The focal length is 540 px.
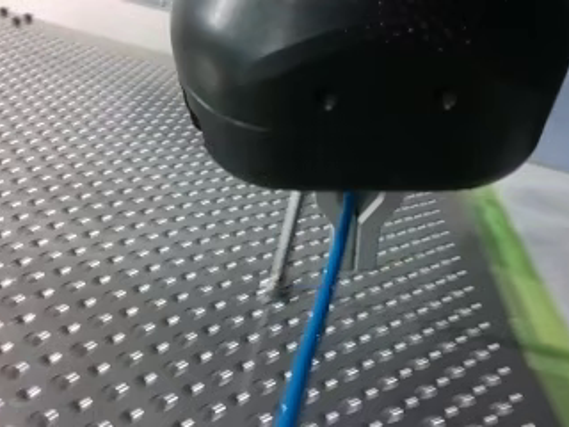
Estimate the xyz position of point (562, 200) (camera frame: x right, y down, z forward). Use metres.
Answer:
(0.317, -0.015, 0.603)

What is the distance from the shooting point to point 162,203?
1.213 feet

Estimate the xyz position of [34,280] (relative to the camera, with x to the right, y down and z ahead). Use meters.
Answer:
(-0.124, 0.033, 0.276)

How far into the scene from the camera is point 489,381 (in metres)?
0.285

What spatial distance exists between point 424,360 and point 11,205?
253 mm

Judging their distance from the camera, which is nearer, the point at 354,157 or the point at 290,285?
the point at 354,157

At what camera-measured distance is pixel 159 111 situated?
1.725 ft

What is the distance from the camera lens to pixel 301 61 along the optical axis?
75 mm

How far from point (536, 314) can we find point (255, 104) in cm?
33.6

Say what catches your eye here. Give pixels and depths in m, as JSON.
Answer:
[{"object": "thin post", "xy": [285, 244], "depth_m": 0.296}]

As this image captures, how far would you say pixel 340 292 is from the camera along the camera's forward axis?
32.3 cm

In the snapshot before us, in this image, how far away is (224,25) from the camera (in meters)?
0.078

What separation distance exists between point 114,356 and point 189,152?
246mm

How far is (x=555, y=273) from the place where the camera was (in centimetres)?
42.4

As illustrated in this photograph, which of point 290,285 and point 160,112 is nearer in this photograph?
point 290,285

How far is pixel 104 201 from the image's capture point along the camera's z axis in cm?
35.3

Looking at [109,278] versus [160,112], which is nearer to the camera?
[109,278]

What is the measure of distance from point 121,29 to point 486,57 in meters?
0.769
